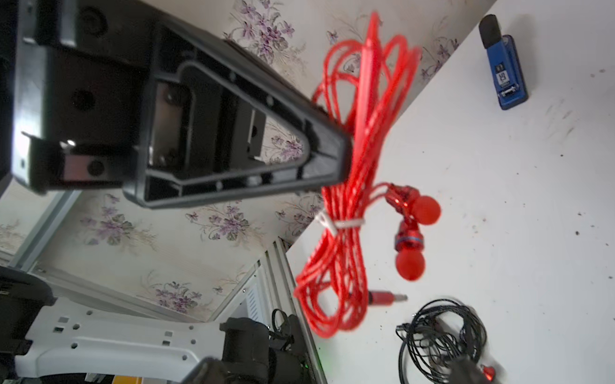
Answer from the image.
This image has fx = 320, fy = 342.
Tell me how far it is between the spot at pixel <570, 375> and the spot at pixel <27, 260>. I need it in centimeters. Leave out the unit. 81.2
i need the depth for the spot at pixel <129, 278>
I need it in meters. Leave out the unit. 0.699
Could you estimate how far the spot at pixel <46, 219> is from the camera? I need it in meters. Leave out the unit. 0.586
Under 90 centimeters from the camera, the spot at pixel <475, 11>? yep
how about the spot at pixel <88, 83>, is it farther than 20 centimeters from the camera nope
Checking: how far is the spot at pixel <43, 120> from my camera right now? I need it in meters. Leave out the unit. 0.107
